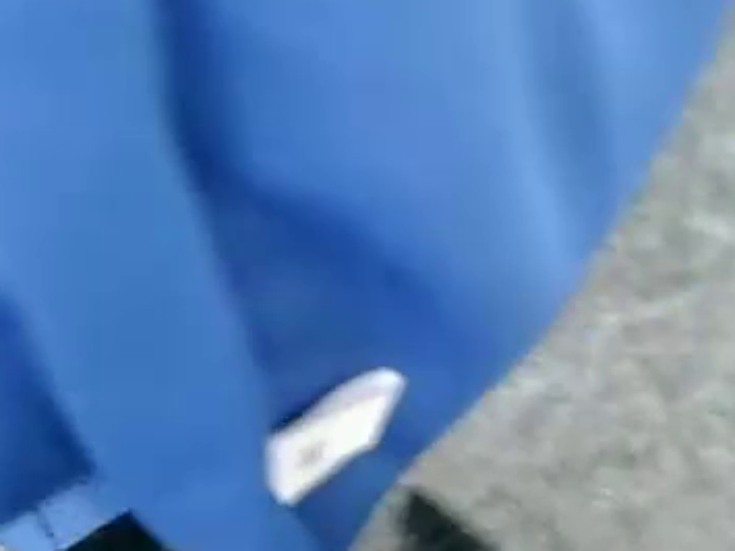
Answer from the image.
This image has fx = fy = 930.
- Next, the distance between the spot at pixel (539, 452) and the spot at pixel (456, 512). Report lengths in inches. Digits only.
= 0.6
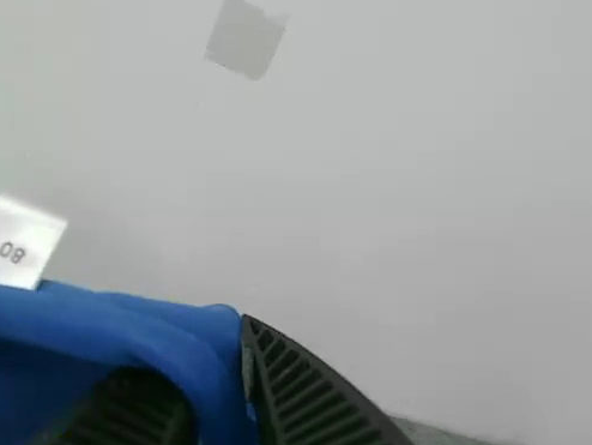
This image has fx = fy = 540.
- Next, the distance between the spot at pixel (79, 271) and the spot at pixel (453, 175). Report lengths in inches. Digits only.
= 15.9
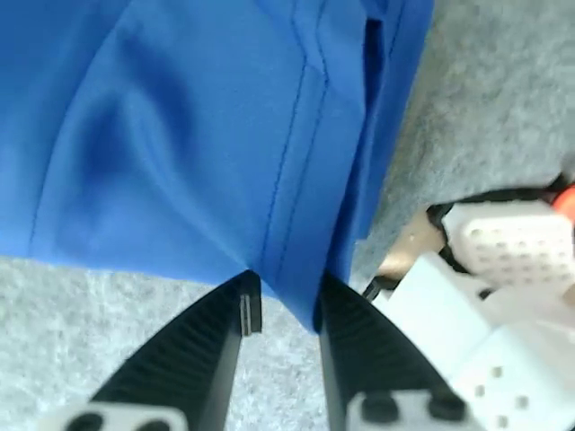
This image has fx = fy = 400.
- Next, the distance between the blue cotton shirt seen at (180, 135) and the spot at pixel (22, 391). Report lengths in inches. Digits only.
= 5.8
